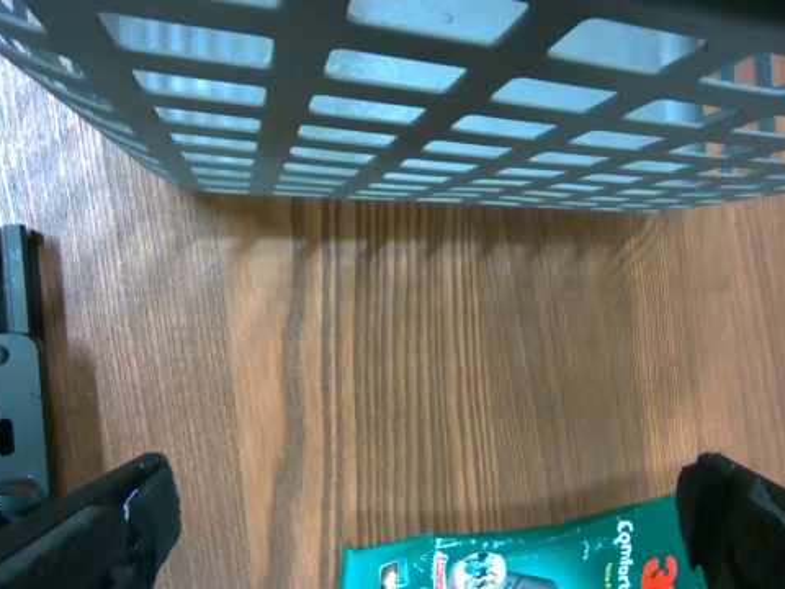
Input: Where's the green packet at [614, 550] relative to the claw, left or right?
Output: right
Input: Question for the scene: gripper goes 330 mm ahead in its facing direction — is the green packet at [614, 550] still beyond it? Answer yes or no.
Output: No.
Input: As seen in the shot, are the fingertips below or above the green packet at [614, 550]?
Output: Above.
